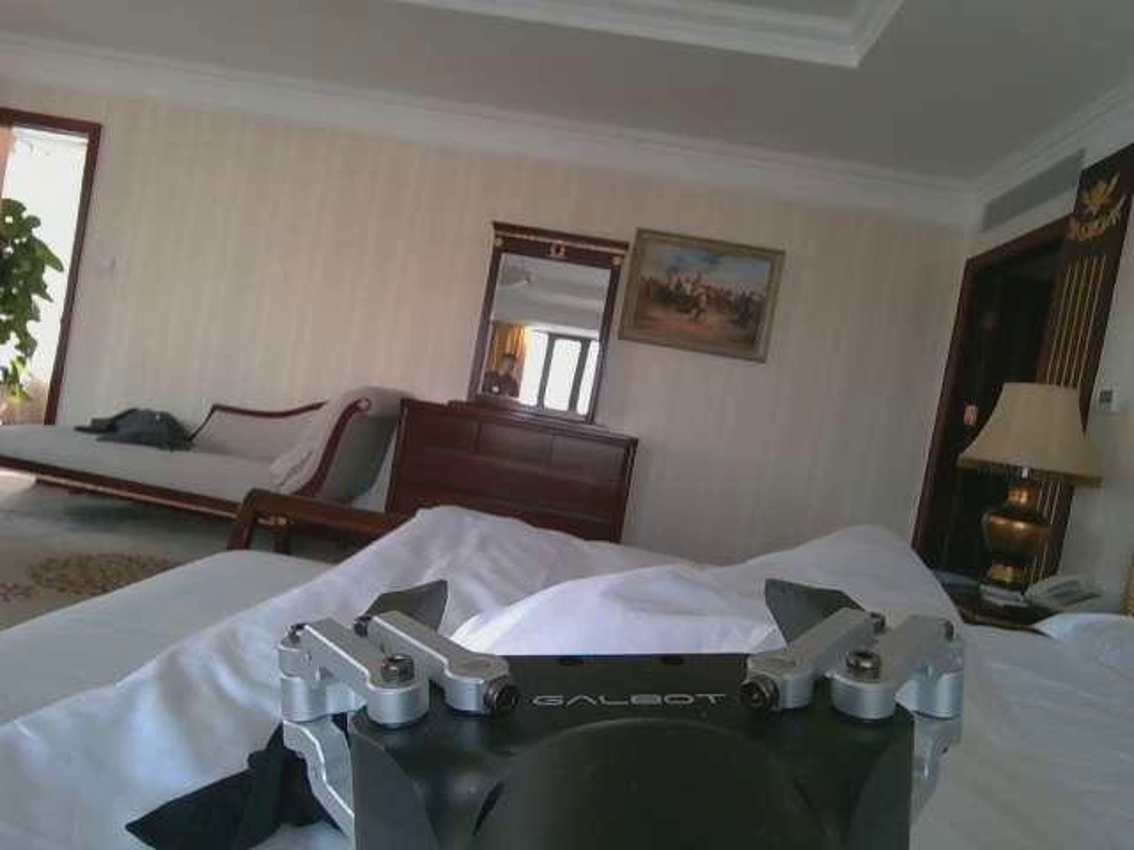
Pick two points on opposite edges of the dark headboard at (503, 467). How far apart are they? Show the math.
Physical span ≈ 113.1 cm
Edges: (395, 453), (629, 484)
Span in pixels = √((629 - 395)² + (484 - 453)²) = 236 px
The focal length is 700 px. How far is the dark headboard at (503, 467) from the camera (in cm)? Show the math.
Depth = focal length × physical span / span in pixels = 700 × 113.1 / 236 = 335.5 cm
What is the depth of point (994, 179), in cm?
344.1
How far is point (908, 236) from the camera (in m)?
3.68
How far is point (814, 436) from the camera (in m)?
3.72
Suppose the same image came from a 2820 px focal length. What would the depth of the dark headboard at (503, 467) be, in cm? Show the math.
Depth = focal length × physical span / span in pixels = 2820 × 113.1 / 236 = 1351.4 cm
